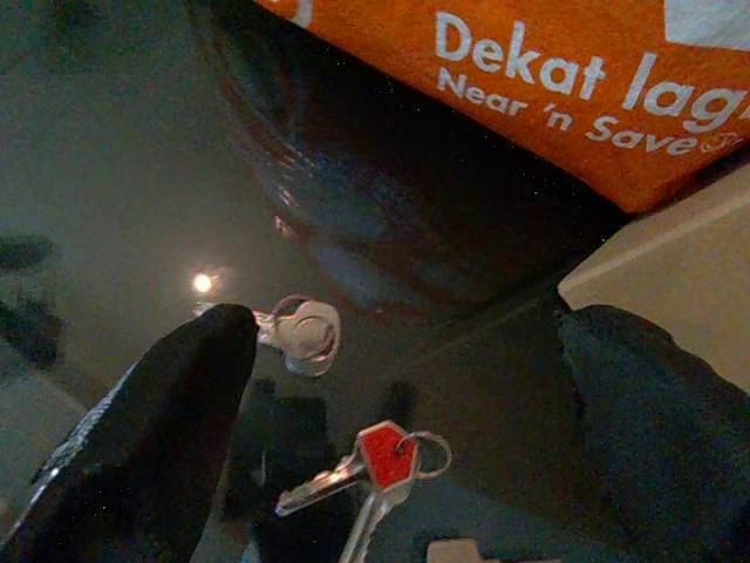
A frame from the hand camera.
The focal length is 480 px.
Q1. which way does the red tag need to move to get to the orange bag at pixel column 626, row 90? left or right?
A1. right

Q2. I need to know whether the red tag is narrow enough for fingers that open to 0.8 cm. Is it?
A2. no

Q3. Toward the orange bag at pixel column 626, row 90 in the image: is the red tag moved up or down?
A3. up

